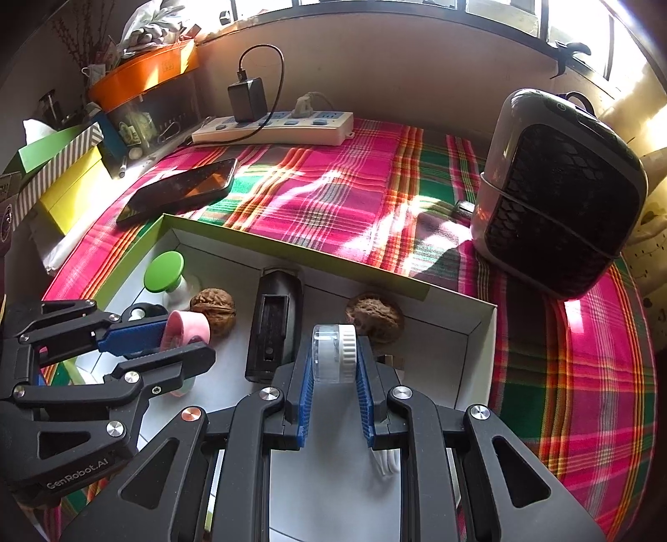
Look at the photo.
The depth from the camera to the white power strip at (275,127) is 29 cm.
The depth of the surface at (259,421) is 7 cm.
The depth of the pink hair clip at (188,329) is 12 cm.
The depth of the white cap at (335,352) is 10 cm.
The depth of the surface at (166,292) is 15 cm.
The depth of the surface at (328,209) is 21 cm.
